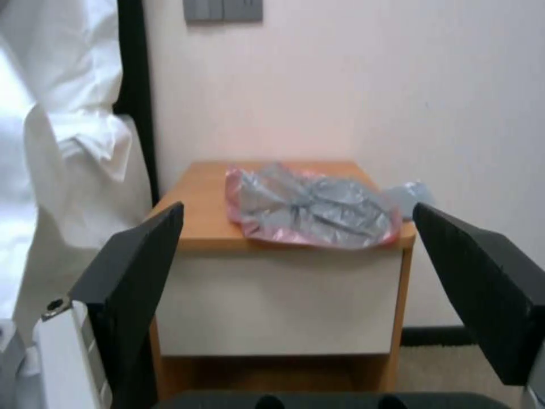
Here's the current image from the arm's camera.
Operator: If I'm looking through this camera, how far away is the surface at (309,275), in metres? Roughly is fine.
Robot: 0.39 m
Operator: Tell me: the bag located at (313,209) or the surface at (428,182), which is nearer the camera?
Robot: the bag located at (313,209)
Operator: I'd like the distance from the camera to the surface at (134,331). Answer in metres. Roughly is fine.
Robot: 0.09 m
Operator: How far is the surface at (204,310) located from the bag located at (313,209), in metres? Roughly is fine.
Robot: 0.19 m
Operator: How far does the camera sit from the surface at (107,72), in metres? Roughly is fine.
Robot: 0.49 m
